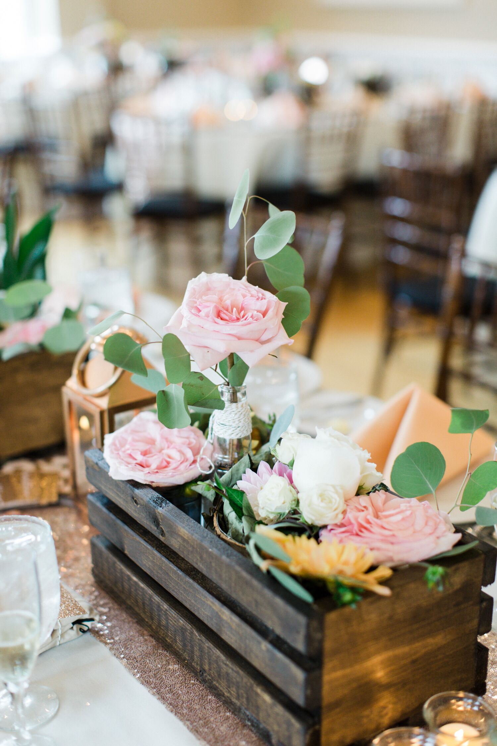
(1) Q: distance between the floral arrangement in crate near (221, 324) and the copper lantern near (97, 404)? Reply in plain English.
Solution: Just about 27.2 centimeters.
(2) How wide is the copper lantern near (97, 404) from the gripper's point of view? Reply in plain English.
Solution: Looks like 9.1 centimeters.
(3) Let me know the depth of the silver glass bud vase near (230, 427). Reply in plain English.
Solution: 97.1 centimeters or so.
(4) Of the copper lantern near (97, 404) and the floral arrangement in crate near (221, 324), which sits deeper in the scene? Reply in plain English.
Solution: The copper lantern is further away.
